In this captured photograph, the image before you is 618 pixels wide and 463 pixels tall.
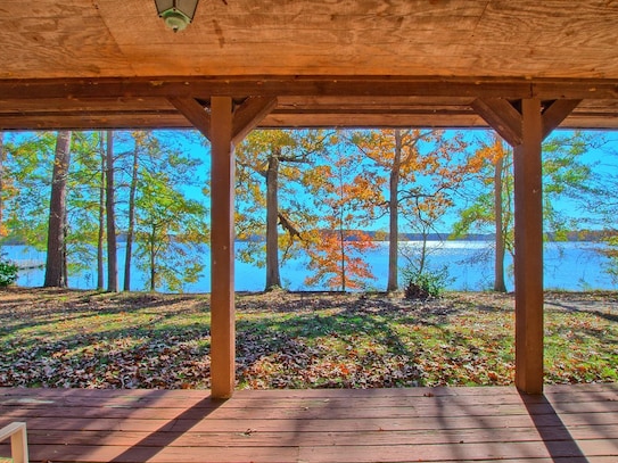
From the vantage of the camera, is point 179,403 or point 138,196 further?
point 138,196

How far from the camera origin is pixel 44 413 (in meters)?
2.50

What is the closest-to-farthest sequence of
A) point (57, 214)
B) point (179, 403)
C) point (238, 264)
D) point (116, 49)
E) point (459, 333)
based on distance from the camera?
point (116, 49) → point (179, 403) → point (459, 333) → point (57, 214) → point (238, 264)

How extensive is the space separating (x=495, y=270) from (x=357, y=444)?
28.5 ft

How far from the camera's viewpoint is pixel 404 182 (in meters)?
10.0

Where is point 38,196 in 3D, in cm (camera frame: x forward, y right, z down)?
(992, -750, -97)

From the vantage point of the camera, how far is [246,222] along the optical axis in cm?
1110

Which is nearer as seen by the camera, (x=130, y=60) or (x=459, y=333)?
(x=130, y=60)

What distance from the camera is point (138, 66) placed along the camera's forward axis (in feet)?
7.90

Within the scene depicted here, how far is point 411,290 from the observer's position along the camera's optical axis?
7.49 m

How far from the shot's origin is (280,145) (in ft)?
31.6

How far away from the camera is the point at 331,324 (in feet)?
17.5

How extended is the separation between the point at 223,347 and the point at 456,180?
9.13 meters

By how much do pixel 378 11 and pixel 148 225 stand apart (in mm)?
10423

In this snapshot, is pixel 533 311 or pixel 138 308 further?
pixel 138 308

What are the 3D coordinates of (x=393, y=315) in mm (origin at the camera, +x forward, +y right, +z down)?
(5843, 1424, 1420)

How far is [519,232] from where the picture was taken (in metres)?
2.71

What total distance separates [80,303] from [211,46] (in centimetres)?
670

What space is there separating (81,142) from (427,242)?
35.3 ft

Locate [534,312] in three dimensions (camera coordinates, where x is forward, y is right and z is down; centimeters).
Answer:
(261, 172, 62)

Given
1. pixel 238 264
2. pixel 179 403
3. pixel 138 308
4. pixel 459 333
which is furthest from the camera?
pixel 238 264

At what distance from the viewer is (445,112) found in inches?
124

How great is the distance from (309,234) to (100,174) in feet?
20.3
